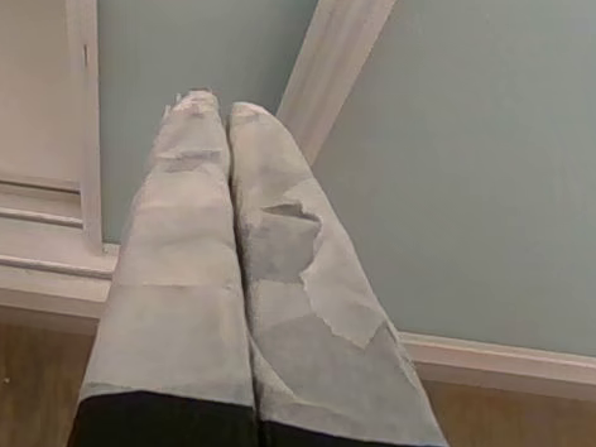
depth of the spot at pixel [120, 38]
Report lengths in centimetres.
Roughly 36.9 cm.
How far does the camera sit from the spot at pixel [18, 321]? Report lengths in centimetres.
Roughly 67.6 cm.
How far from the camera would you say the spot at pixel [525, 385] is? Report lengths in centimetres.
Roughly 74.6 cm.
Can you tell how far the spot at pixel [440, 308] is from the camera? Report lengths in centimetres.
Roughly 64.5 cm.
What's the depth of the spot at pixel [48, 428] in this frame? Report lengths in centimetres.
Roughly 65.3 cm.
